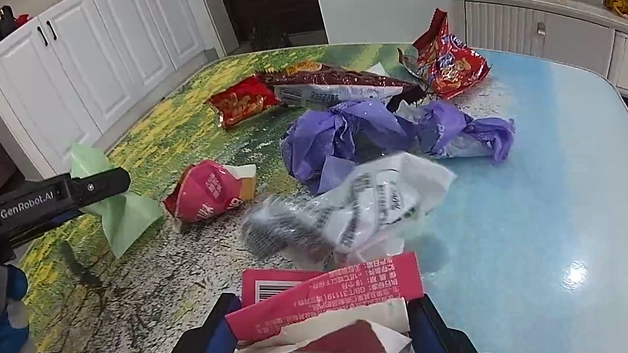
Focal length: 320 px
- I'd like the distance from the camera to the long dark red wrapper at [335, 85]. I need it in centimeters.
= 19.5
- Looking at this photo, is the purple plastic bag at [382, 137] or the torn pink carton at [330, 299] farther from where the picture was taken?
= purple plastic bag
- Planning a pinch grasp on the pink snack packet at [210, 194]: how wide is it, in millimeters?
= 37
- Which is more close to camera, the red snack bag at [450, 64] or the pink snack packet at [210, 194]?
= pink snack packet
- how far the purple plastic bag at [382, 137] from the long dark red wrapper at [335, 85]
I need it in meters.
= 0.046
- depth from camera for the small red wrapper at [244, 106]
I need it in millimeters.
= 276
